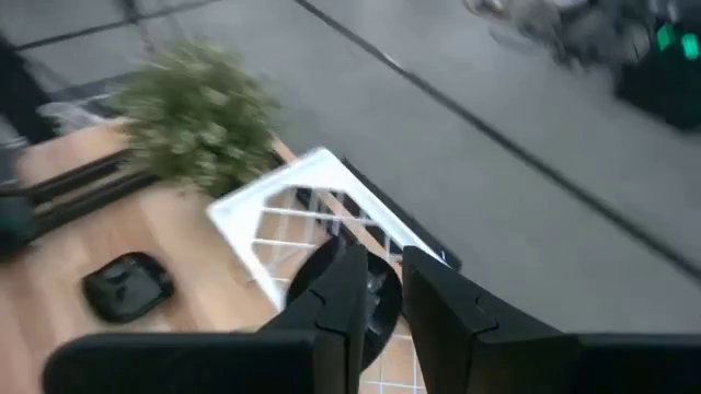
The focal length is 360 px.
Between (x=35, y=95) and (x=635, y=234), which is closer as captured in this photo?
(x=35, y=95)

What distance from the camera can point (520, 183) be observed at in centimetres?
171.3

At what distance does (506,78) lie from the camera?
2.226 metres

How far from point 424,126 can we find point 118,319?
172.8 centimetres

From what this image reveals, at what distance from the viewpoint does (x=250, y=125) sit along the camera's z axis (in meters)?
0.401

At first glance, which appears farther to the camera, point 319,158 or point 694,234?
point 694,234

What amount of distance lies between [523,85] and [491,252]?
1263mm

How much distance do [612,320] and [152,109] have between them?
1.661m

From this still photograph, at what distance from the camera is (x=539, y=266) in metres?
1.461

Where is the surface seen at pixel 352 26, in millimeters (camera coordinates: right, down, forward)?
(12, -1199, 2469)

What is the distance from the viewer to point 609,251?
5.018 ft

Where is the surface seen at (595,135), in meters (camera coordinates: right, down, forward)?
(1.369, -0.352, 1.961)

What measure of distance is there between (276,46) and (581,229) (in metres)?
1.994

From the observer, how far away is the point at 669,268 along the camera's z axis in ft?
4.920

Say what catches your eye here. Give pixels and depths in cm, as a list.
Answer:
- plate (382, 310): 26.4 cm

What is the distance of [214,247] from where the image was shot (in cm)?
47.4

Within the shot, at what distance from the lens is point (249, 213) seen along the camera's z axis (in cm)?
33.3

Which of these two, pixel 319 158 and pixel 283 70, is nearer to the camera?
pixel 319 158
